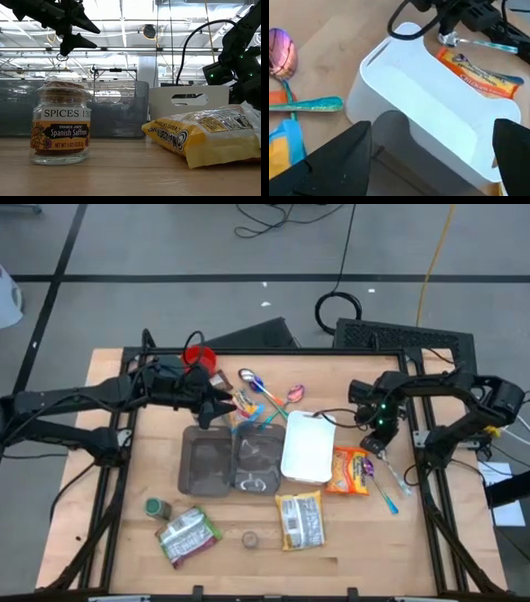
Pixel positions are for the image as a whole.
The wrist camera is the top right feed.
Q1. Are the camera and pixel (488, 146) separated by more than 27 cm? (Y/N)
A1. Y

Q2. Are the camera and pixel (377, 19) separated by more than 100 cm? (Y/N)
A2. N

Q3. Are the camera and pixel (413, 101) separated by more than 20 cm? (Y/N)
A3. Y

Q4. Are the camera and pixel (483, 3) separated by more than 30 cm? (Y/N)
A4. Y

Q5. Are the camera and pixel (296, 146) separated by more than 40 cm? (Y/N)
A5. N

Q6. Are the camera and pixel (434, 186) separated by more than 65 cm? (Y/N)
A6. N

